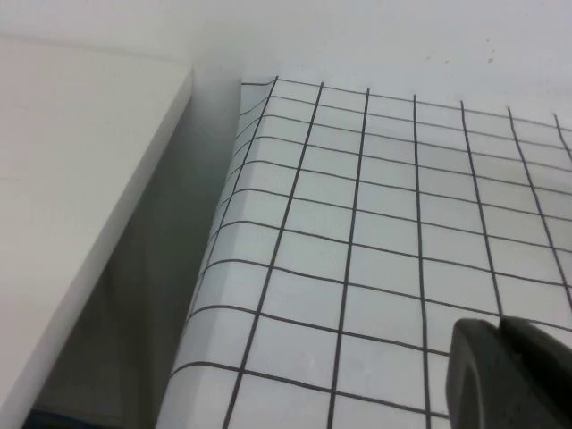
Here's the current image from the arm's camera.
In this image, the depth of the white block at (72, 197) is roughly 36.2 centimeters.
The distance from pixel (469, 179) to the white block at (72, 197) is 30.3 centimeters.
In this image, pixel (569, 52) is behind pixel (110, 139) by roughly 8.2 centimeters.
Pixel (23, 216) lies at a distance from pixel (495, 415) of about 33.0 centimeters.
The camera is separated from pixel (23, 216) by 34.2 centimeters.
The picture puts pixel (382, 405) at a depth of 27.5 centimeters.
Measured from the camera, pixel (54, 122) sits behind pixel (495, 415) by 35.1 centimeters.
